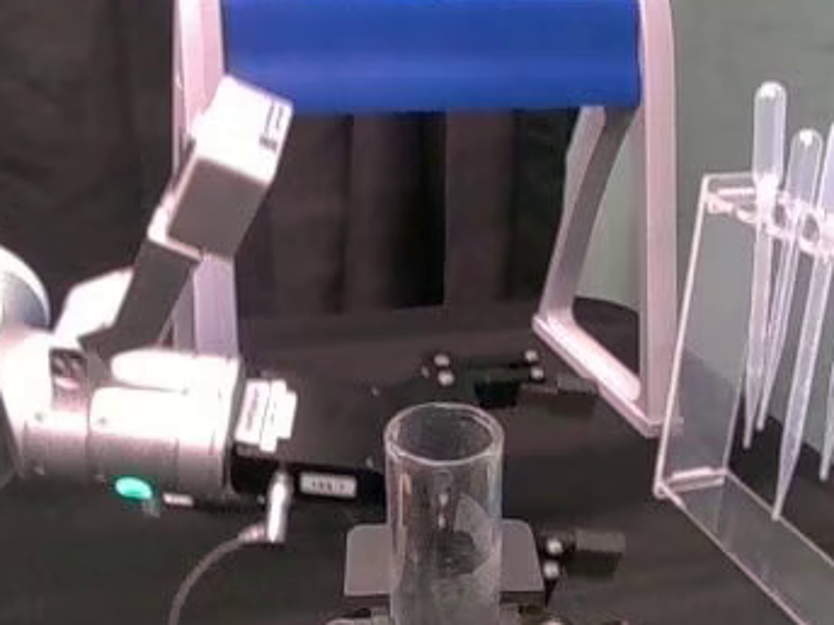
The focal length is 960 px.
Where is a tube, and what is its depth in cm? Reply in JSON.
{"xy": [440, 446], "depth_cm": 15.0}
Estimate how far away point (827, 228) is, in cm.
42.9
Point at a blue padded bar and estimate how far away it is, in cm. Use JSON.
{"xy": [343, 52], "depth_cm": 52.5}
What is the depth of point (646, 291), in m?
0.602
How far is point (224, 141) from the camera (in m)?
0.277
